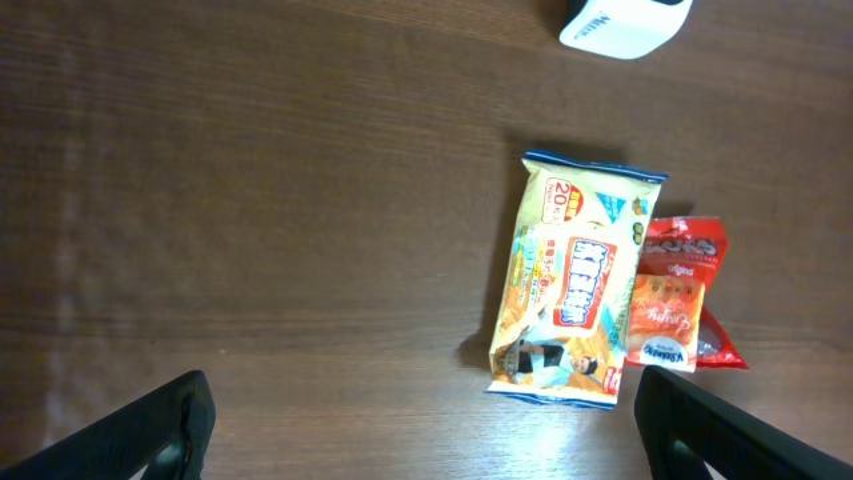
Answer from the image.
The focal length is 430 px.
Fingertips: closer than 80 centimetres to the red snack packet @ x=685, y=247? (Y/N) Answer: Y
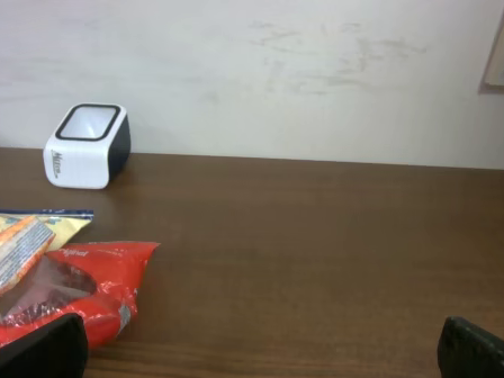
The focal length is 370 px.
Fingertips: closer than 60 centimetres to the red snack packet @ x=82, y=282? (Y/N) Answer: Y
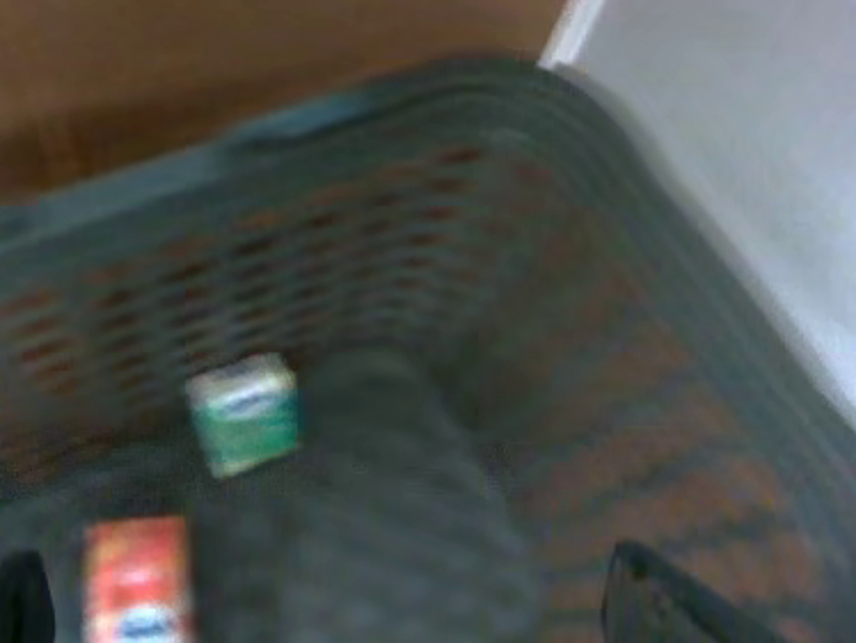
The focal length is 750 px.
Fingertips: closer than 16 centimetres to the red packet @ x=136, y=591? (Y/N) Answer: N
